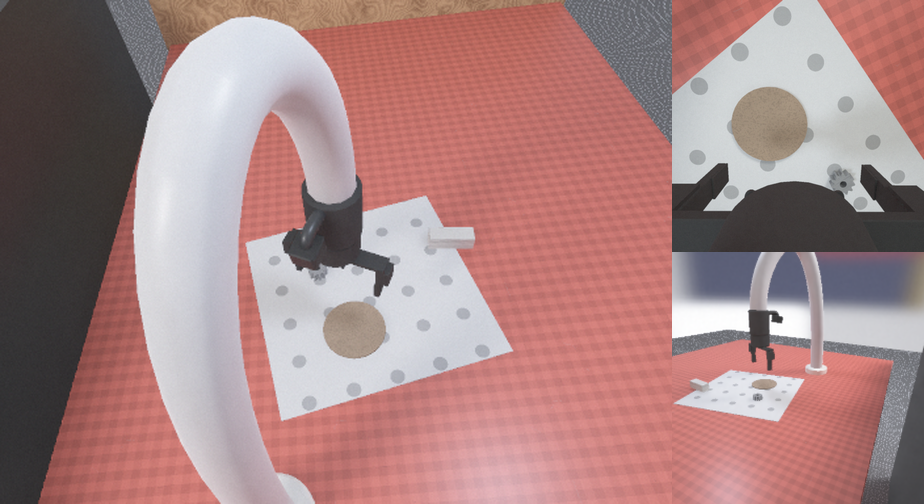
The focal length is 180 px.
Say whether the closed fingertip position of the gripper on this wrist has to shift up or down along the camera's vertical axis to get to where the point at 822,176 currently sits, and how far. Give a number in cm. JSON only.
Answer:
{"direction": "down", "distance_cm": 2.8}

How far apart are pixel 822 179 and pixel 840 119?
80mm

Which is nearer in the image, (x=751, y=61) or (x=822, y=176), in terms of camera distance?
(x=751, y=61)

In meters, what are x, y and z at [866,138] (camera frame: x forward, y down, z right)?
(0.221, 0.016, 0.084)

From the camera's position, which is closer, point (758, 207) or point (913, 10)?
point (758, 207)

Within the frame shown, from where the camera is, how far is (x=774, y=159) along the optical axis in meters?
0.216

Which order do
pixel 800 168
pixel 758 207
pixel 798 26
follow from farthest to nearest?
1. pixel 800 168
2. pixel 798 26
3. pixel 758 207

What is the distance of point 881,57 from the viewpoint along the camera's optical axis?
205mm

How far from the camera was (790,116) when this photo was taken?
207 mm

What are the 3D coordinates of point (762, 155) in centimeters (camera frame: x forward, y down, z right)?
(21.4, 3.5, -4.2)

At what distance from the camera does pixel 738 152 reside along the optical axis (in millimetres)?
216

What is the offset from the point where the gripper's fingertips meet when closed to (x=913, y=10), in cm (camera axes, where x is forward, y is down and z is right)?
(5.9, -16.3, 13.0)

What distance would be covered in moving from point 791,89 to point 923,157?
19.0 centimetres

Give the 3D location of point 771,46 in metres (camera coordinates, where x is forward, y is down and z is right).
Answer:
(0.196, -0.087, -0.029)

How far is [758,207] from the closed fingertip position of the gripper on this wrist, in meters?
0.086

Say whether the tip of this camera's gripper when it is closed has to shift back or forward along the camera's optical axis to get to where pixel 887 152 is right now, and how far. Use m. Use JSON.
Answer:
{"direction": "forward", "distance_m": 0.087}

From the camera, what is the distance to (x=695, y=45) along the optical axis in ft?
0.635

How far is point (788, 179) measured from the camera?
0.741 ft

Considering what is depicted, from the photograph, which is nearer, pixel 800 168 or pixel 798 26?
pixel 798 26

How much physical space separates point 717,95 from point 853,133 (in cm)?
16.6

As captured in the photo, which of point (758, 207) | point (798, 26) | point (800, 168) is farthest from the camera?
point (800, 168)

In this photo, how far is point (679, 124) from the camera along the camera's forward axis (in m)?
0.207

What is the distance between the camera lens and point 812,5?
0.624 ft

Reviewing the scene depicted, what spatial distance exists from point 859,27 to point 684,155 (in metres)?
0.250

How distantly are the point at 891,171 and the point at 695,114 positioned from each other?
25.0cm

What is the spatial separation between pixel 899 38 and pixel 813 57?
3.92 inches

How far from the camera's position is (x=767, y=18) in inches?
7.50
